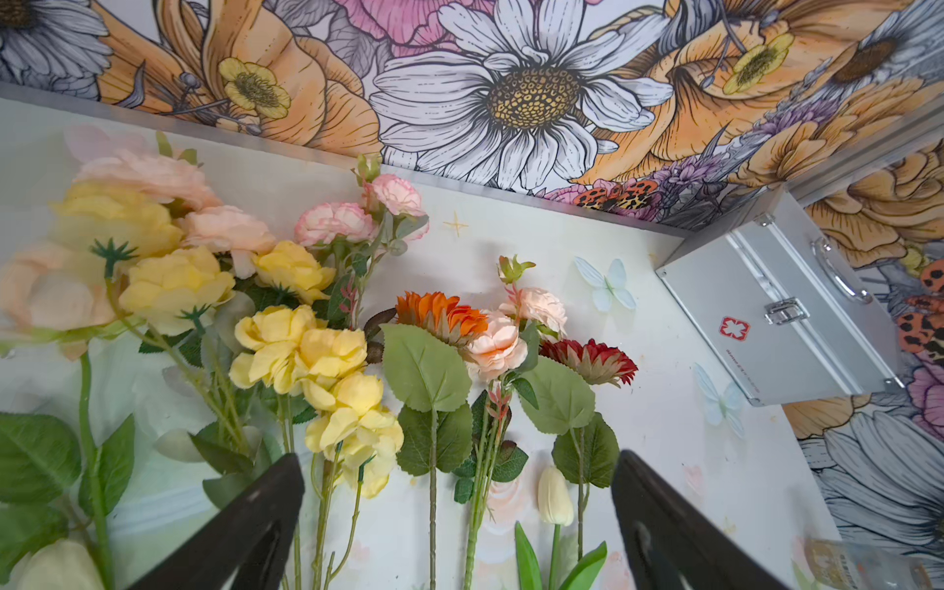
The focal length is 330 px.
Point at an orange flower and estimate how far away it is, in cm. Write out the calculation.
Position in the image: (454, 322)
Edge pixels: (399, 297), (483, 333)
Size in pixels = √((483 − 399)² + (333 − 297)²) = 91 px
True size ≈ 8.1 cm
Distance from the camera = focal length × true size ÷ size in pixels = 330 × 8.1 ÷ 91 = 29.4 cm
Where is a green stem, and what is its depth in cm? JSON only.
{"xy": [86, 441], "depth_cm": 20.4}
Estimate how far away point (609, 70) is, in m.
0.356
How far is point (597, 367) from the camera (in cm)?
34.3
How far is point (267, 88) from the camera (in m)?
0.328
